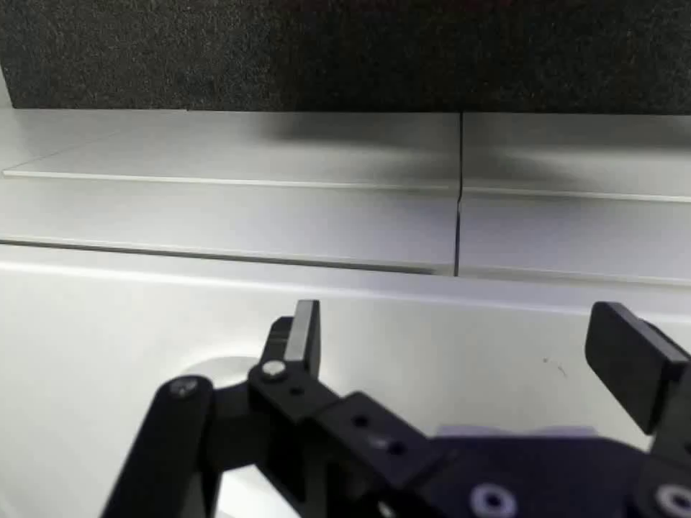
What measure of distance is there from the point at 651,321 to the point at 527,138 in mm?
544

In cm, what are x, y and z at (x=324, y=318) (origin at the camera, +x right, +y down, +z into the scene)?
(-1.4, 4.1, 34.0)

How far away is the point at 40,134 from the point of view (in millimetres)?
872

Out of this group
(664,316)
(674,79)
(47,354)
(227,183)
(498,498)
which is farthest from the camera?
(674,79)

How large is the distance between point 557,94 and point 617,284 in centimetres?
85.2

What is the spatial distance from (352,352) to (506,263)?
0.426ft

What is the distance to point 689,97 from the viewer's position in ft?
3.27

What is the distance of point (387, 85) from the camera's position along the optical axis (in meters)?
1.12

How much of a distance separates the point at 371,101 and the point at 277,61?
0.779 feet

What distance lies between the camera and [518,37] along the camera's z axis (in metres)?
1.02

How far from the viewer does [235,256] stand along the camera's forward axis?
1.267ft

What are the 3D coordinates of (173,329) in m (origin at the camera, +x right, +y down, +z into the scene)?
(-0.130, 0.054, 0.376)

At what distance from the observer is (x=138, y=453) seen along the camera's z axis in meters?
0.09

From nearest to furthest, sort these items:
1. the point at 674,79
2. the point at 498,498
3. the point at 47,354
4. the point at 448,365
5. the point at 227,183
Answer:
1. the point at 498,498
2. the point at 448,365
3. the point at 47,354
4. the point at 227,183
5. the point at 674,79

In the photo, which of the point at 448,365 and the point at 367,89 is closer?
the point at 448,365

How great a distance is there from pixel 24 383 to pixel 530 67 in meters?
1.04

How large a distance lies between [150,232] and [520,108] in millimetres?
877

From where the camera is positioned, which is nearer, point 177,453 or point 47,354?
point 177,453

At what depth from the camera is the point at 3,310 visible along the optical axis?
40.7cm

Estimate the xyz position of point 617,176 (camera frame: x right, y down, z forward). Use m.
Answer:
(0.317, -0.096, 0.568)

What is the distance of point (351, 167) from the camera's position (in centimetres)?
62.0

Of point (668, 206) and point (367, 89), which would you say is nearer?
point (668, 206)

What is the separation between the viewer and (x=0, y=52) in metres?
1.30
